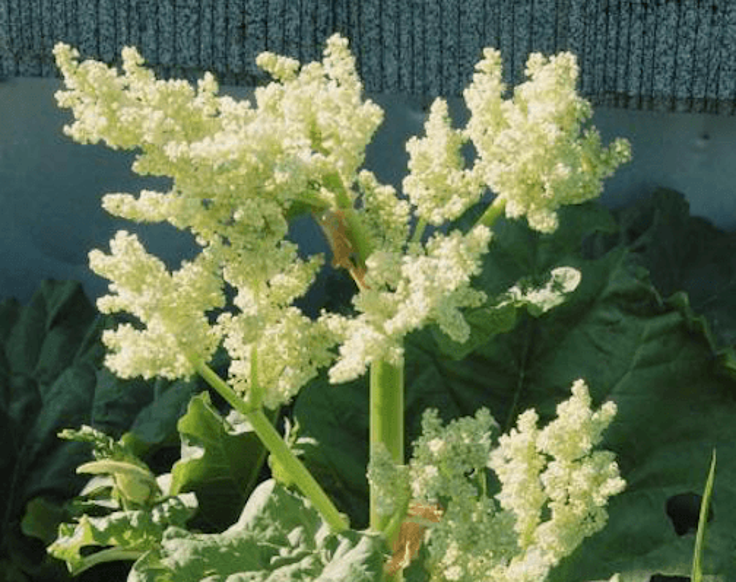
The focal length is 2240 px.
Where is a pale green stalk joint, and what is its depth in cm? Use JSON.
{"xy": [386, 420], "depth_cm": 158.9}
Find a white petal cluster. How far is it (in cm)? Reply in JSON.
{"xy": [322, 180], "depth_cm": 151.2}
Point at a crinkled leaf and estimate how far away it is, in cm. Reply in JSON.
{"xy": [120, 531], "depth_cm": 175.1}
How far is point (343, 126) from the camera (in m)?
1.470
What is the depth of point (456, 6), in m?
2.212
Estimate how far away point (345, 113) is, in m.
1.469
